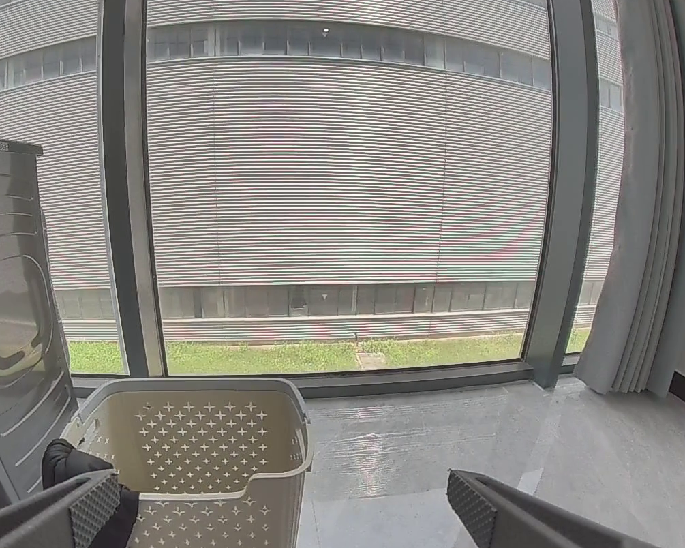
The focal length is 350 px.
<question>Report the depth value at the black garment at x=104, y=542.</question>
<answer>about 0.332 m</answer>
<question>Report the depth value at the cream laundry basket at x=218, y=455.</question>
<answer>about 0.630 m</answer>
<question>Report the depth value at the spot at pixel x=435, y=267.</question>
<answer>about 1.225 m</answer>
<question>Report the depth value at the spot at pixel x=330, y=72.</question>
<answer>about 0.982 m</answer>
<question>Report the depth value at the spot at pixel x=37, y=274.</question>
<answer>about 0.636 m</answer>
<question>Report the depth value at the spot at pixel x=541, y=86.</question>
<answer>about 1.165 m</answer>
